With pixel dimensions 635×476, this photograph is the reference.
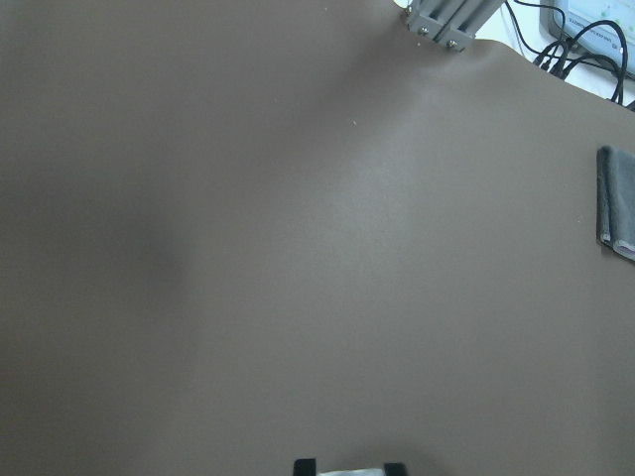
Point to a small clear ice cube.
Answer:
[349, 475]

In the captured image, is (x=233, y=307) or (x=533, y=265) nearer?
(x=233, y=307)

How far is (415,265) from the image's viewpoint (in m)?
0.387

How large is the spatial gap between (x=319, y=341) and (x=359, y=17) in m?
0.316

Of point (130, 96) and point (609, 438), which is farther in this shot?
point (609, 438)

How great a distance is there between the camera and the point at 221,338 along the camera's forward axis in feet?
1.047

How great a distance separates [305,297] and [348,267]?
0.045 m

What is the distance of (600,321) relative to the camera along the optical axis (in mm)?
434

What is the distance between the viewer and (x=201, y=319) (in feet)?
1.047

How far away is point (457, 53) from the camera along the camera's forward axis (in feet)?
1.576

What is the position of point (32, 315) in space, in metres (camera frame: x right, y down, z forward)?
(-0.178, 0.047, 0.287)

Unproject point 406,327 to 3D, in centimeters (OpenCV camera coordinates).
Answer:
(7.0, 6.9, 36.7)

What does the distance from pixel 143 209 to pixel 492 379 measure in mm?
304

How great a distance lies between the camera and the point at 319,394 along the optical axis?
32.9 centimetres

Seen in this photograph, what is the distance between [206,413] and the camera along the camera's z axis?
11.88 inches

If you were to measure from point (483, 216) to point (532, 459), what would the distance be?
20.7cm

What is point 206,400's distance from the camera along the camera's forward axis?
0.304 meters

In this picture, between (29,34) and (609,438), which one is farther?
(609,438)
